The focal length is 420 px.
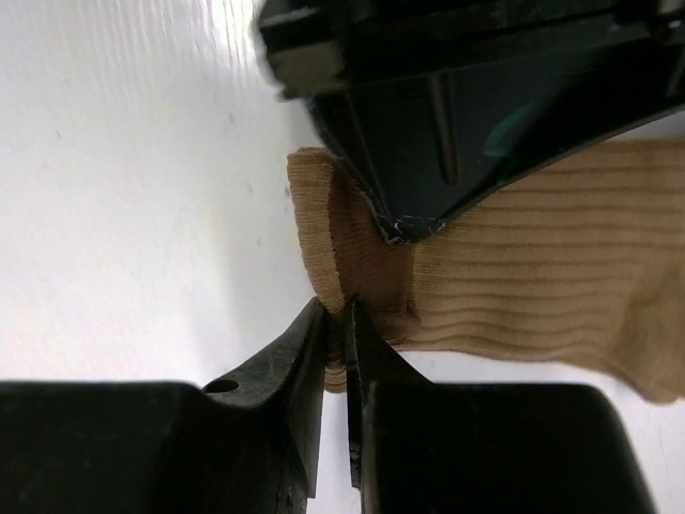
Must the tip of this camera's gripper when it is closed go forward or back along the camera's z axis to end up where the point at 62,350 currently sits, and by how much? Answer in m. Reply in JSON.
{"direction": "forward", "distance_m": 0.029}

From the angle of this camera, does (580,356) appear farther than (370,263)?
Yes

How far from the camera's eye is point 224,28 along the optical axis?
0.444 ft

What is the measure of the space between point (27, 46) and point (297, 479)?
6.35 inches

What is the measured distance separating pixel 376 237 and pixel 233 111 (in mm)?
65

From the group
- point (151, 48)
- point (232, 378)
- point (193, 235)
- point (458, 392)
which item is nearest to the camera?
point (458, 392)

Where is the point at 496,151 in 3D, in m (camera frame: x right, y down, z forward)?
(0.034, -0.024, 0.098)

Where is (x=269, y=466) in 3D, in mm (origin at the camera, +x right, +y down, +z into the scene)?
(-13, 34, 66)

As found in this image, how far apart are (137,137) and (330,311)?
0.302 feet

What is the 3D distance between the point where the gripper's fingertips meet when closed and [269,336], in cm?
3.8

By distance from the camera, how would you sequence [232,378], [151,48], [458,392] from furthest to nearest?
1. [151,48]
2. [232,378]
3. [458,392]

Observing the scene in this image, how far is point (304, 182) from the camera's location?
0.413 feet

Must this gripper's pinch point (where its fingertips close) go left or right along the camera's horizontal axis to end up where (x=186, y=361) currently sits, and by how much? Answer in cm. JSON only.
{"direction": "left", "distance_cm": 6.4}

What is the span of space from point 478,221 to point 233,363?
4.46 inches

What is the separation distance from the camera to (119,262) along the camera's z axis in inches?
6.45

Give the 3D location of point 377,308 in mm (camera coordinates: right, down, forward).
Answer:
(9, 18, 144)

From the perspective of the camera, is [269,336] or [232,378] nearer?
[232,378]

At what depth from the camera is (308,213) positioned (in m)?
0.127

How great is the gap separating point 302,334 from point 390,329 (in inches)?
1.83

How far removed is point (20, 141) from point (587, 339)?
220 mm

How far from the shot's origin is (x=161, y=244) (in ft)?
0.526

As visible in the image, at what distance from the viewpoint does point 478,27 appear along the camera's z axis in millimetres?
58

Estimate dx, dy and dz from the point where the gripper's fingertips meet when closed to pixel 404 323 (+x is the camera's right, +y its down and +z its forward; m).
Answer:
(0.024, 0.006, 0.000)

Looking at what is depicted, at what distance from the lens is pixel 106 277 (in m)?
0.166

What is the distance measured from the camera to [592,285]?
0.150 metres

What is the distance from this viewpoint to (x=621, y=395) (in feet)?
0.550

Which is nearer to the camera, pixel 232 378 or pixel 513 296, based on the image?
pixel 232 378
